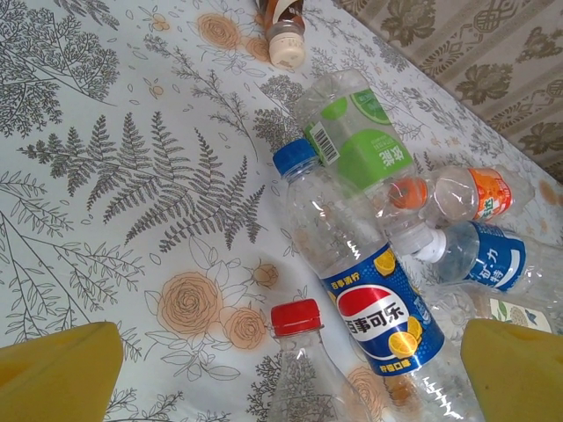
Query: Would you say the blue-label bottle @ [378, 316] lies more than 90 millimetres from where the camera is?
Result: Yes
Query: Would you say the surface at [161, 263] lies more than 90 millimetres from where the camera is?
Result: Yes
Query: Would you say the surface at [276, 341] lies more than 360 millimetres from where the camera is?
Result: No
